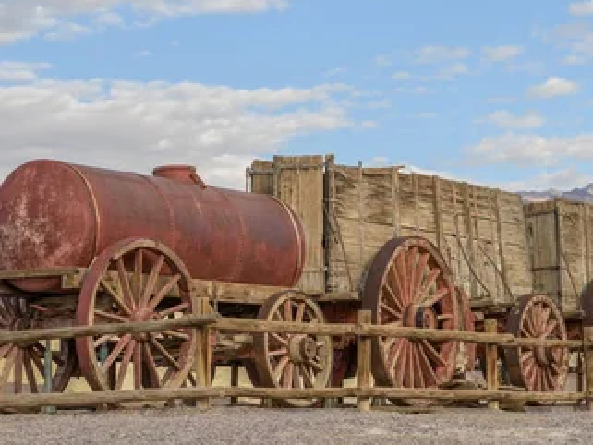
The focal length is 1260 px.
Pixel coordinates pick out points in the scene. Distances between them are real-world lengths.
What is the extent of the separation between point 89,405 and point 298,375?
336 centimetres

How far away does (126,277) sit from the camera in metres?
13.2

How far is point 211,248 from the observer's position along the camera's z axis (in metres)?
14.6

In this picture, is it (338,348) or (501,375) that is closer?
(338,348)

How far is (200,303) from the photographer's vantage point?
13608 mm

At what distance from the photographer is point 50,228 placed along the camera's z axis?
1360 cm

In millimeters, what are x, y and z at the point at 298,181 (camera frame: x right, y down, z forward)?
(25, -530, 16411)

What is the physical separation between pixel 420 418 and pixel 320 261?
17.2 ft

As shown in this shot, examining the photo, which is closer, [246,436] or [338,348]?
[246,436]

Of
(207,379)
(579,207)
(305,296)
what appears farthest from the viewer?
(579,207)

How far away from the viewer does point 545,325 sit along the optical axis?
19.3 meters

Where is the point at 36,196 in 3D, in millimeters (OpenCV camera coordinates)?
(-2822, -282, 13748)

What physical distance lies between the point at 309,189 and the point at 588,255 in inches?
263

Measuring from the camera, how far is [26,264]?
13.8m

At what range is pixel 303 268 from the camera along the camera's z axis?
52.6 feet

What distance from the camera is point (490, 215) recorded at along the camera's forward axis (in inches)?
754

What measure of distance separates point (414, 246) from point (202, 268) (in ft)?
11.3

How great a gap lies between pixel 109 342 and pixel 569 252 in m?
9.43

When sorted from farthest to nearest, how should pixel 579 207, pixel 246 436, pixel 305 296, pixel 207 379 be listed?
pixel 579 207
pixel 305 296
pixel 207 379
pixel 246 436

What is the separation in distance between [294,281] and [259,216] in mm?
994

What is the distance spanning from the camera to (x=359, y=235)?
54.1ft

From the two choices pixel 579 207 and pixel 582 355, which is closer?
pixel 582 355

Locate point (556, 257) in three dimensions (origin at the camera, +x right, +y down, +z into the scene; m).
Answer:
(4.20, 0.57, 20.15)
